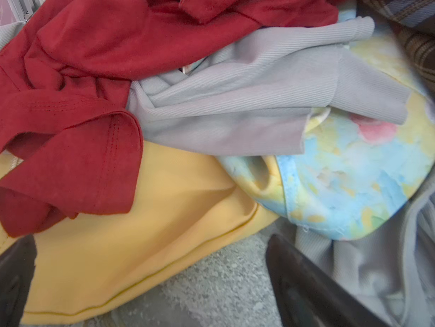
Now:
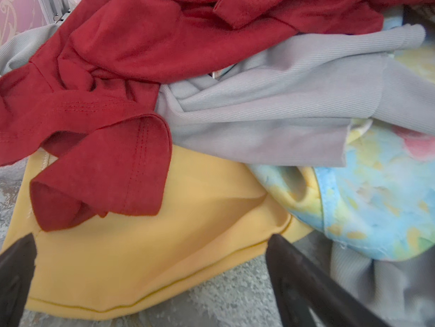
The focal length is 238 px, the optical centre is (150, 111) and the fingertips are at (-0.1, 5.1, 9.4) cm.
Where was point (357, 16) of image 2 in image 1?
[314, 9]
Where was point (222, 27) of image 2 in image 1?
[189, 22]
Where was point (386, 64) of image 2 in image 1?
[341, 55]
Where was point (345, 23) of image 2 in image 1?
[304, 17]
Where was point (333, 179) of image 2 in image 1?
[293, 166]
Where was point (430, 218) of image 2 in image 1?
[382, 198]
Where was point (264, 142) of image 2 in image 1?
[231, 134]
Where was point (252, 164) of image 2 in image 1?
[221, 156]
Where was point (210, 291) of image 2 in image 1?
[182, 284]
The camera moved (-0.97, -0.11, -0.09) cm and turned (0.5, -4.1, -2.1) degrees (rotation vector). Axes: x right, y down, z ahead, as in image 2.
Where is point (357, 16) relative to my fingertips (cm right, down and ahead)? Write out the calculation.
In image 1: (314, 9)
Lens distortion: small
Corrected for the turn = (314, 9) rotated by (-0.5, 4.1, 2.1) degrees = (344, 13)
Disparity in x = 344 - 357 = -13 px
Pixels from centre = 344 - 150 = 194 px
Depth = (focal length × move right - pixels from centre × move ahead) / disparity = (238 × (-0.97) - 194 × (-0.09)) / (-13) = (-230.86 - (-17.46)) / (-13) = -213.4 / (-13) = 16.4 cm
Right of the camera ≈ 14.3 cm
Down from the camera ≈ -6.2 cm
Offset = (right, down, depth) - fingertips = (14.3, -6.2, 16.4) - (-0.1, 5.1, 9.4) = (14.4, -11.3, 7.0) cm
Between the fingers? no
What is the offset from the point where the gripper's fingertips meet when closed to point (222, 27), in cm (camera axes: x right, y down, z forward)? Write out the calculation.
In image 1: (189, 22)
Lens distortion: small, but non-square pixels can throw off triangulation
Estimated depth ≈ 18.1 cm
Right of the camera ≈ 5.5 cm
Down from the camera ≈ -6.0 cm
Offset = (right, down, depth) - fingertips = (5.5, -6.0, 18.1) - (-0.1, 5.1, 9.4) = (5.6, -11.1, 8.7) cm
Between the fingers? no
